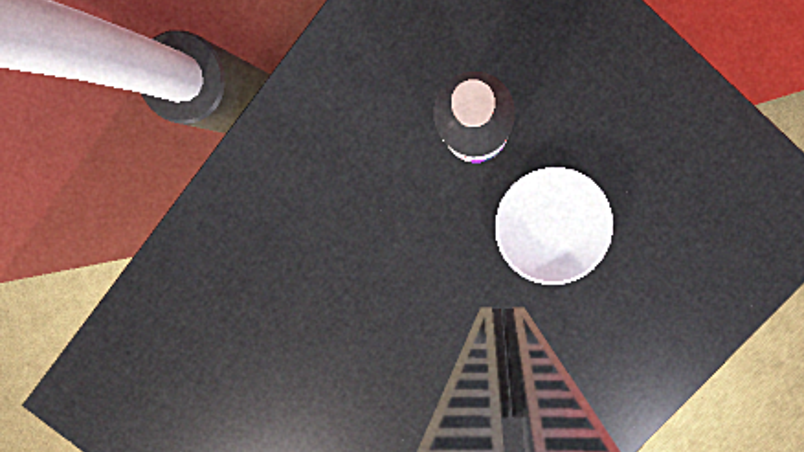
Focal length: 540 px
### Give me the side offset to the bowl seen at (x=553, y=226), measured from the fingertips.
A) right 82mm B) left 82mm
A

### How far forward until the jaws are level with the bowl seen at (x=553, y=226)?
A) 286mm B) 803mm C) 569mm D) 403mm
D

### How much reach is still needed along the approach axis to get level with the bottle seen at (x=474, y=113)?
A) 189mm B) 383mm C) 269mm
C

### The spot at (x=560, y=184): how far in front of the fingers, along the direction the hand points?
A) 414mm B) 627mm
A

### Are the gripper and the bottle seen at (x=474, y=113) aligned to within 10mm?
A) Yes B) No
B

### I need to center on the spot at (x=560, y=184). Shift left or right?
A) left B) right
B

